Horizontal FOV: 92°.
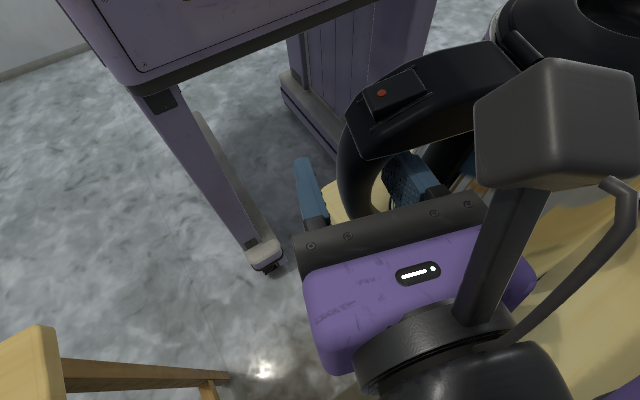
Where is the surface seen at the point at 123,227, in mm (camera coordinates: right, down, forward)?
(-773, 108, 1216)

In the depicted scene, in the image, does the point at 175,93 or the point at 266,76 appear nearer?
the point at 175,93

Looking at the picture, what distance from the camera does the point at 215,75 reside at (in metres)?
1.657

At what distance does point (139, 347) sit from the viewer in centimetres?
99.2

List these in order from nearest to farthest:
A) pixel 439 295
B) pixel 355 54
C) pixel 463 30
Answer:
1. pixel 439 295
2. pixel 355 54
3. pixel 463 30

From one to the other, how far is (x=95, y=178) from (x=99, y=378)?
3.924 feet

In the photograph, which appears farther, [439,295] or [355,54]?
[355,54]

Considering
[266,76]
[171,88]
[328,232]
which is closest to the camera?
[328,232]

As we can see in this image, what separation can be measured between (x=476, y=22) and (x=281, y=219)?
5.341ft

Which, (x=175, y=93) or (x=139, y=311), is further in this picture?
(x=139, y=311)

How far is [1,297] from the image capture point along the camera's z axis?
1.098 metres

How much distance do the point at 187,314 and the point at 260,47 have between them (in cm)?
92.3

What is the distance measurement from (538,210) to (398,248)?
0.065 m

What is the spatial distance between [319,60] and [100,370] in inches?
39.91

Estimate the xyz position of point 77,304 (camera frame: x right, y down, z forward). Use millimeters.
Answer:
(-841, 362, 1072)

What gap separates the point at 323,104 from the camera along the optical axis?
48.17 inches

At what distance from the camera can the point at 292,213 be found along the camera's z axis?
3.972ft

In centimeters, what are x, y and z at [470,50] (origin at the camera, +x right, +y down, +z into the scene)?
(7.4, -7.4, 15.2)

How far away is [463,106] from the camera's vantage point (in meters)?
0.142

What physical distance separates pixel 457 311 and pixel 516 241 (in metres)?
0.033

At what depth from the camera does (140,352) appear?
984 mm

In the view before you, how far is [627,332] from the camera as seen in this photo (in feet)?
0.918

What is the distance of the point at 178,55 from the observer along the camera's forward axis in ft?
1.225
